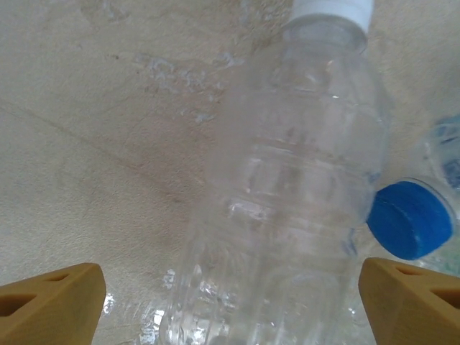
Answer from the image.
the white cap located at (356, 11) relative offset (hand frame) - 47 mm right, 80 mm up and 51 mm forward
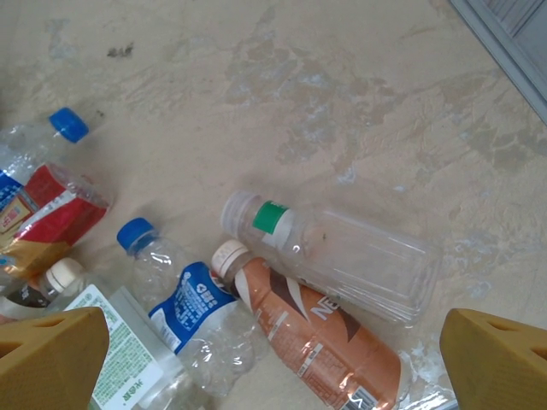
the blue cap located at (65, 120) relative offset (hand frame) - 192 mm left, 3 mm up and 235 mm forward
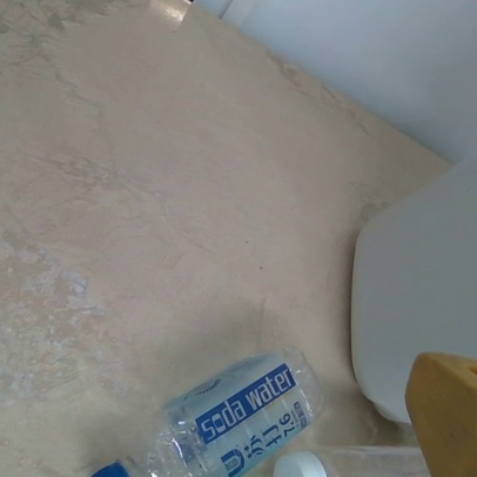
the white cap located at (300, 475) relative offset (hand frame) - 81 mm right, 210 mm down and 120 mm forward
